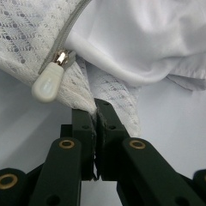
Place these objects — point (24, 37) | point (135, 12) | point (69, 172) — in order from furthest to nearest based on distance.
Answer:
point (135, 12)
point (24, 37)
point (69, 172)

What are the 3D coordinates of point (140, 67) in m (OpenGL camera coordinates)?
(0.020, 0.020, -0.109)

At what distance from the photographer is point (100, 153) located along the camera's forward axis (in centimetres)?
7.6

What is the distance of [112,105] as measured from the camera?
0.104 m

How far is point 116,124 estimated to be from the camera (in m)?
0.078

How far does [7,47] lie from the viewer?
0.238ft

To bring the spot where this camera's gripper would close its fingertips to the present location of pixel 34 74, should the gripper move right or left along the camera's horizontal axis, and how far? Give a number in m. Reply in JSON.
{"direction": "left", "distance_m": 0.020}

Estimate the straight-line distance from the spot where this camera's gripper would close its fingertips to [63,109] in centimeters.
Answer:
1.8

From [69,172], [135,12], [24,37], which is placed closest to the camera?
[69,172]

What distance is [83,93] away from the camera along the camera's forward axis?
0.085 metres

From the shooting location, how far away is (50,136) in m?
0.108

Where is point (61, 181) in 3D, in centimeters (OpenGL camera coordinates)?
(-1.1, -2.1, -5.0)

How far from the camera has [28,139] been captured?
0.337ft

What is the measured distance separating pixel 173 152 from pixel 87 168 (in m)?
0.080

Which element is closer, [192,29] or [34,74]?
[34,74]

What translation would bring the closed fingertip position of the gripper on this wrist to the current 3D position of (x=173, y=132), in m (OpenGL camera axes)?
(0.057, -0.013, -0.027)

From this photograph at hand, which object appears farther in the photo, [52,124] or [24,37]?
[52,124]

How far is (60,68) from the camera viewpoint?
0.072 m

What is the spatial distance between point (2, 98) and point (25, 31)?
5.3 centimetres

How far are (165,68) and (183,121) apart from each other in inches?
2.05

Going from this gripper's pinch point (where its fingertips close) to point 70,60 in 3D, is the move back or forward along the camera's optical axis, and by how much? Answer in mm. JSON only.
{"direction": "back", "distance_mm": 32}

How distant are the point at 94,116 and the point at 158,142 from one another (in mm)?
64

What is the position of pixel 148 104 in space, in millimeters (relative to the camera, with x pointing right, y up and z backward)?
(33, -1, -144)

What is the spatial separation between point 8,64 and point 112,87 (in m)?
0.056

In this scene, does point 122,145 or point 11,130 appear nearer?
point 122,145

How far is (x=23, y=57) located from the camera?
7.4 cm

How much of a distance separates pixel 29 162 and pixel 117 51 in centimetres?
7.8
